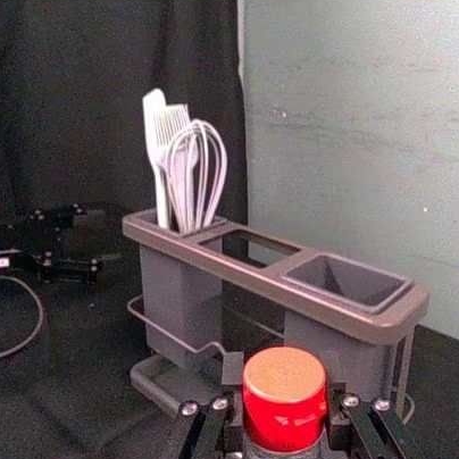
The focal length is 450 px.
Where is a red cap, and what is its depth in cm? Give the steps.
Location: (285, 399)
Edge pixels: (242, 399), (327, 399)
Size in pixels = 327 - 242 = 85 px
Real size ~ 2.5 cm
Distance from the camera = focal length * real size / size in pixels = 450 * 2.5 / 85 = 13.2 cm
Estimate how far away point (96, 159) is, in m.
0.899
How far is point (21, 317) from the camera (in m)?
0.510
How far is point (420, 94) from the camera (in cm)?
73.4
